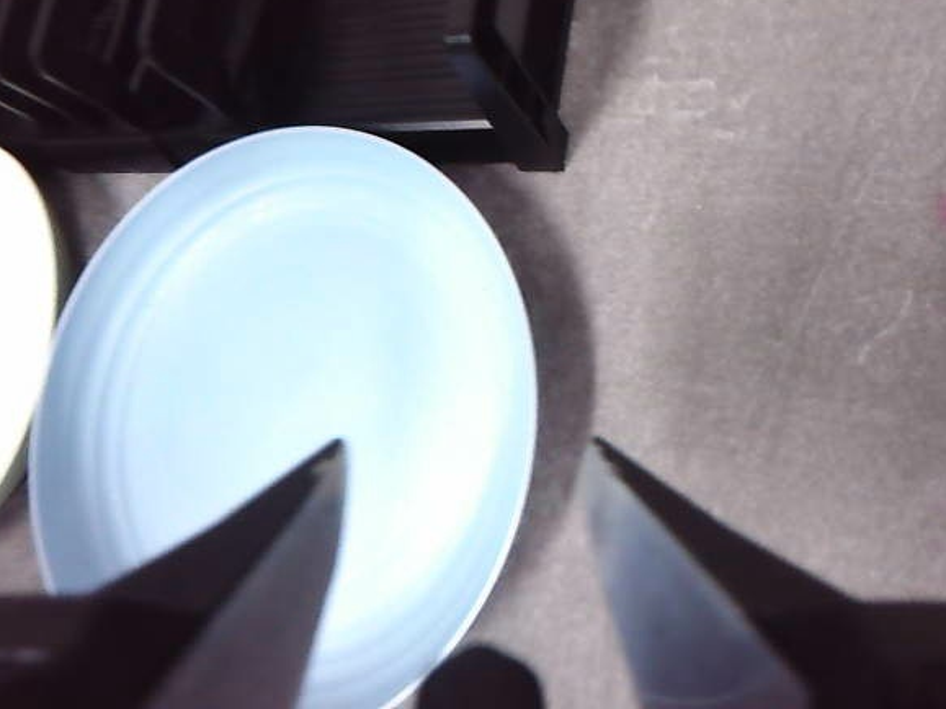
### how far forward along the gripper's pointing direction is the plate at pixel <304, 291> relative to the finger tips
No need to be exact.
15 centimetres

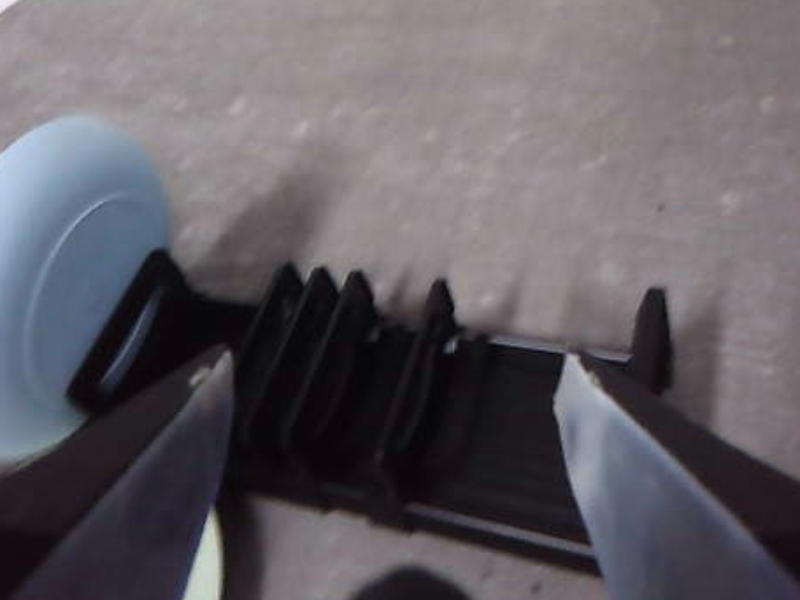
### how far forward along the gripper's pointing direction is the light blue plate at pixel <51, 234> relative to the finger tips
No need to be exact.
25 centimetres

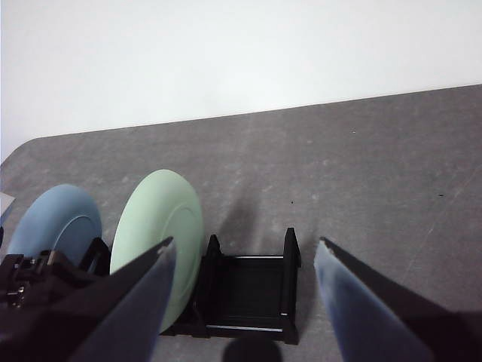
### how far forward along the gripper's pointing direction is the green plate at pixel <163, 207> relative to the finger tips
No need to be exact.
21 centimetres

